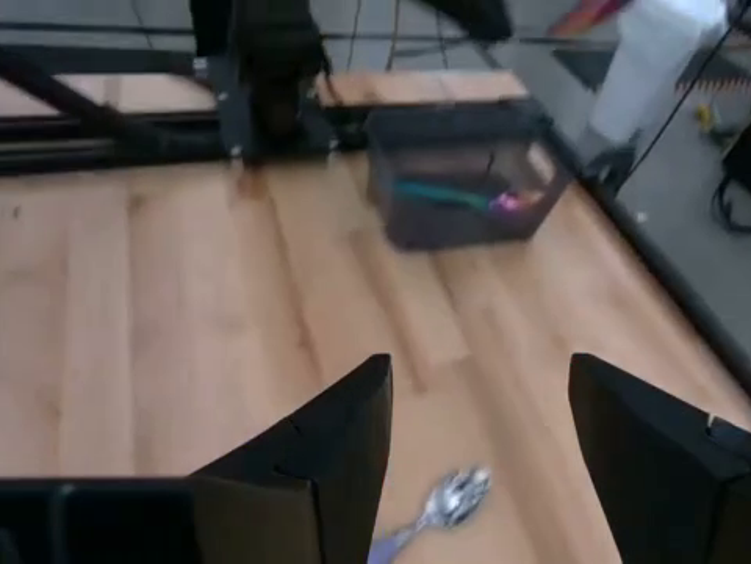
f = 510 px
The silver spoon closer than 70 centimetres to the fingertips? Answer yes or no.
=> yes
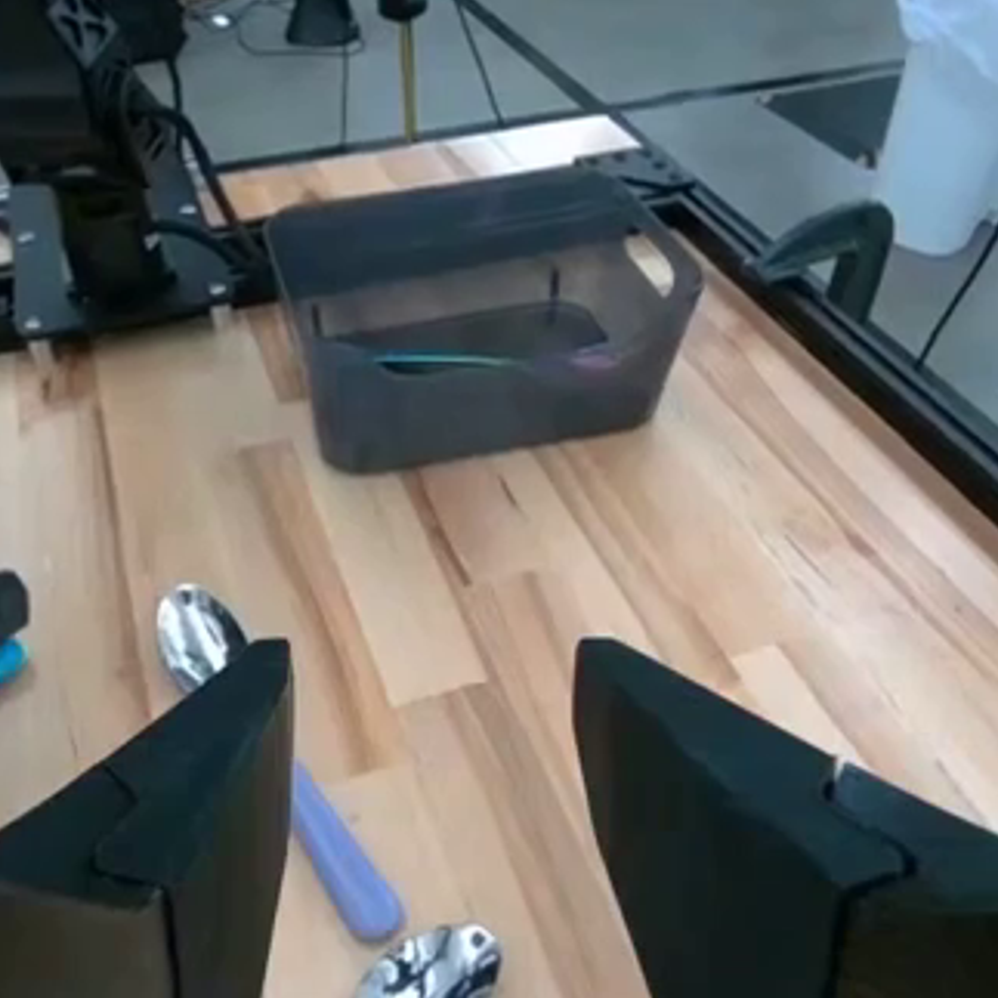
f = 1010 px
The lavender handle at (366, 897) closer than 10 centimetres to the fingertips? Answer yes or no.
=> no
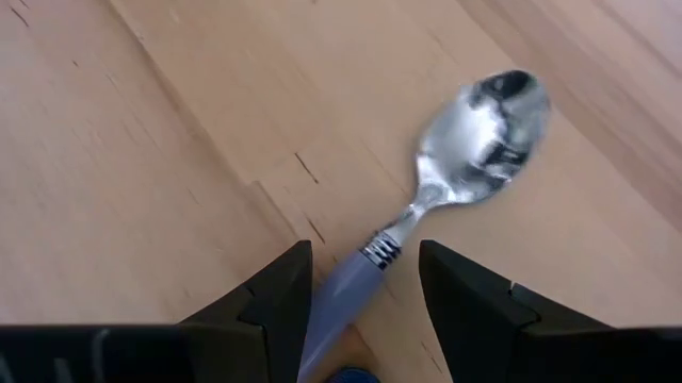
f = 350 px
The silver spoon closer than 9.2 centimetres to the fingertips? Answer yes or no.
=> yes
